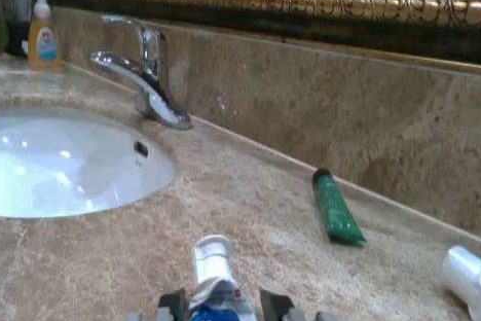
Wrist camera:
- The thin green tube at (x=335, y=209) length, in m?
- Roughly 0.089 metres.
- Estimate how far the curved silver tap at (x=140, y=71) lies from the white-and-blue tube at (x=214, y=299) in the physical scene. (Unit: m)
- Roughly 0.438 metres.
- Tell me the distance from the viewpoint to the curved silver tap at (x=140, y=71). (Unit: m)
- Roughly 0.565 metres.
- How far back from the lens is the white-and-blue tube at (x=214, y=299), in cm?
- Roughly 19.5 centimetres.
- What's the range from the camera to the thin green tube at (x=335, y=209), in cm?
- Roughly 33.5 centimetres.
